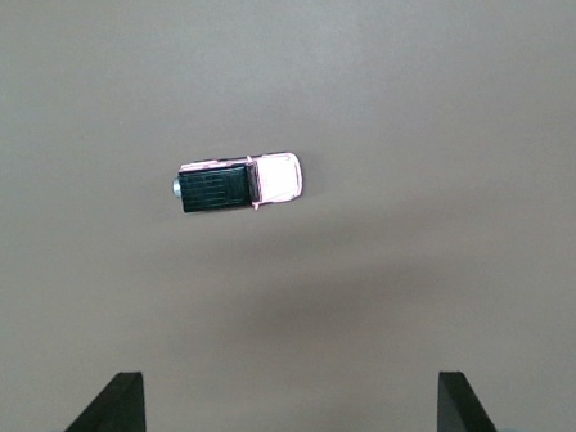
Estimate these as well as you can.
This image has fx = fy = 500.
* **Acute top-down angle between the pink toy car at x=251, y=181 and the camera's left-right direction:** 5 deg
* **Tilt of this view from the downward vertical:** 13 deg
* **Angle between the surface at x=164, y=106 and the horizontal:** 0 deg
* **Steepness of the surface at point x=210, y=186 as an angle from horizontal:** 1 deg
